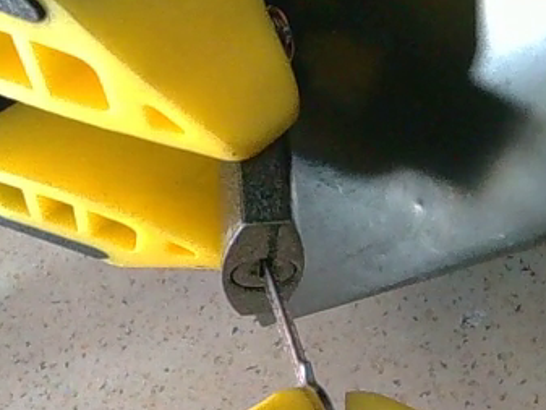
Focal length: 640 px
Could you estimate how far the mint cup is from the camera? No mint cup in view, so I can't say.
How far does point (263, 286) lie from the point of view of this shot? 10.4 cm
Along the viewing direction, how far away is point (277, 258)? 9.8 cm
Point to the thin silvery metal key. (295, 345)
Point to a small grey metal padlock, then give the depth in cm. (263, 239), 9.3 cm
